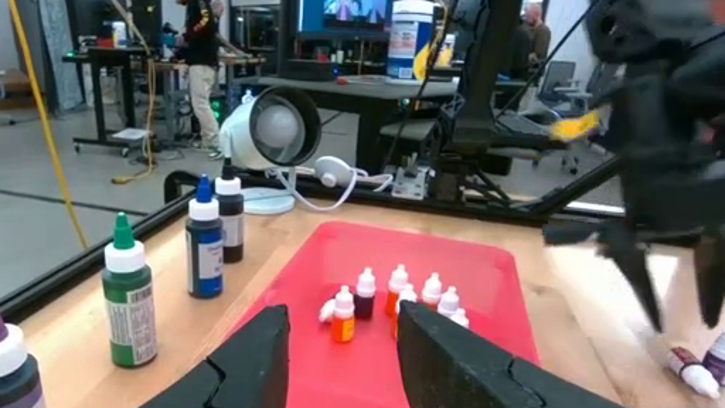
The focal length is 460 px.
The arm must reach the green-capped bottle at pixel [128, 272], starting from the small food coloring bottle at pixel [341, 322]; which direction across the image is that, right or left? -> left
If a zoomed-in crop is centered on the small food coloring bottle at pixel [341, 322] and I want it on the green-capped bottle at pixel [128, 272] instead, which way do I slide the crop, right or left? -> left
